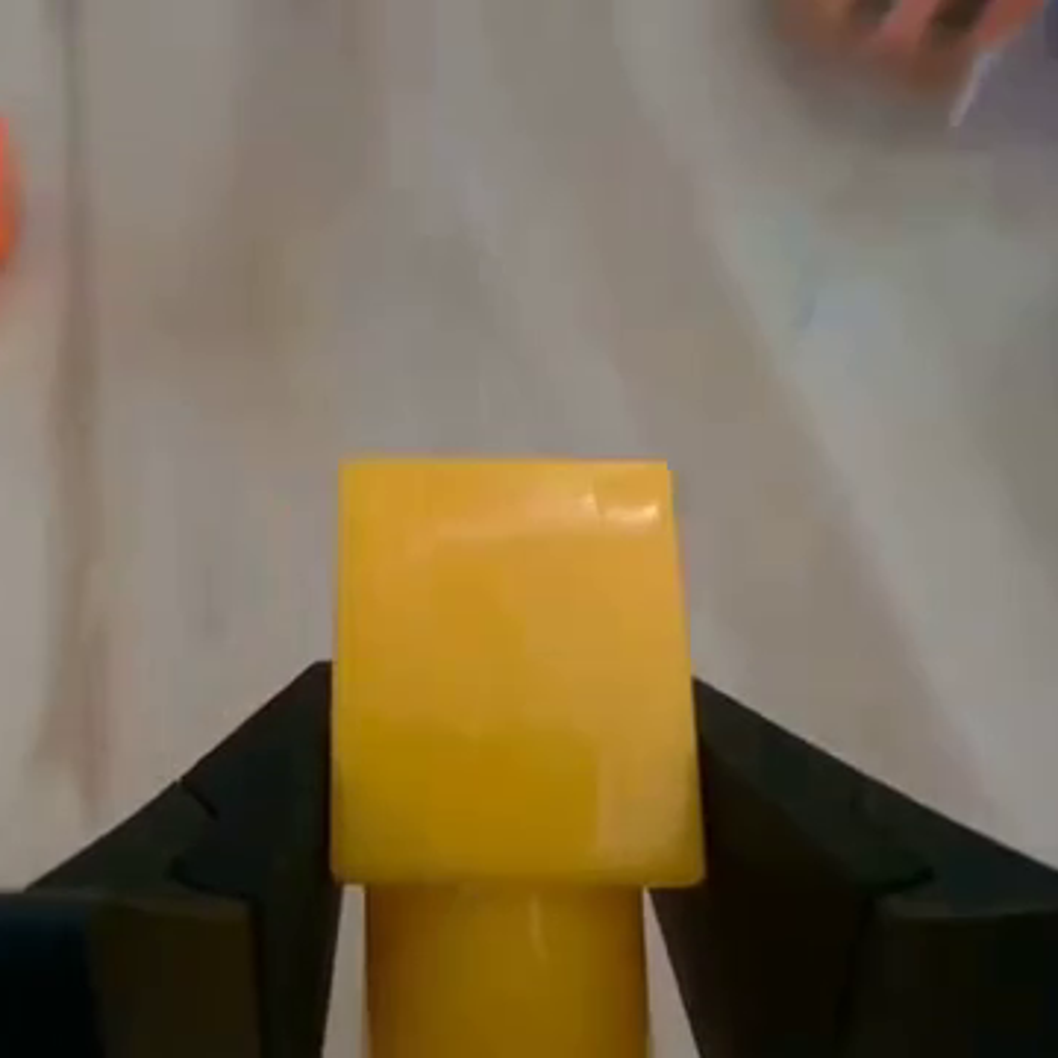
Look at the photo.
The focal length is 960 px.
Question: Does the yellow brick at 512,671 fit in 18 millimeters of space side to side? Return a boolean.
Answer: False

